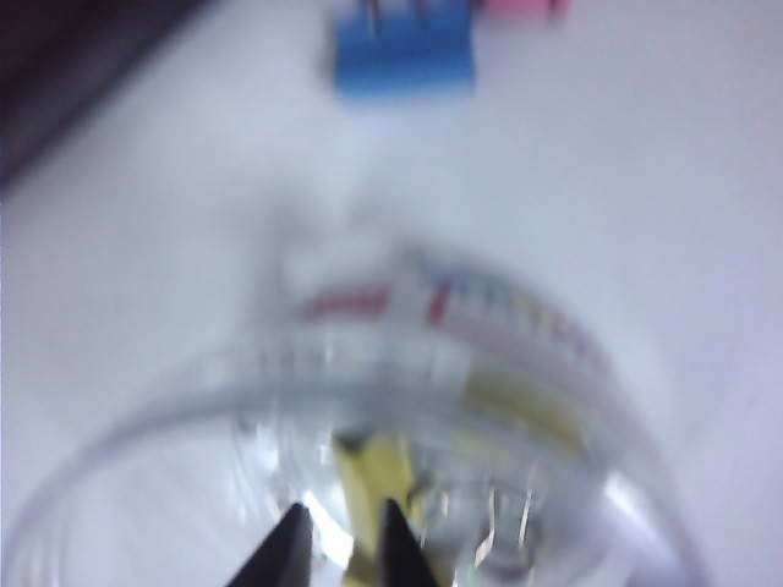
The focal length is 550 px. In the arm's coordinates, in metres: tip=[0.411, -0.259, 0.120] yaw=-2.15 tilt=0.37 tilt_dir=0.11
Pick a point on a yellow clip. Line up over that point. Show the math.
Yellow clip: at (367, 472)
Going straight down, the gripper lands at: (396, 430)
Gap right in the image ≈ -0.007 m
Gap up in the image ≈ -0.012 m
Image right, in the arm's axes = (cos(yaw), sin(yaw)) = (cos(-2.15), sin(-2.15)) = (-0.547, -0.837)
Image up, in the arm's axes = (-sin(yaw), cos(yaw)) = (0.837, -0.547)
Move = gap right × image right + gap up × image up = -0.007 × (-0.547, -0.837) + (-0.012) × (0.837, -0.547) = (-0.006, 0.012) m
Goal = tip + move = (0.411, -0.259) + (-0.006, 0.012) = (0.405, -0.247) m
Length of the move = √((-0.006)² + 0.012²) = 0.013 m
Lined up already (within 0.02 m)? 0.013 < 0.02, so yes
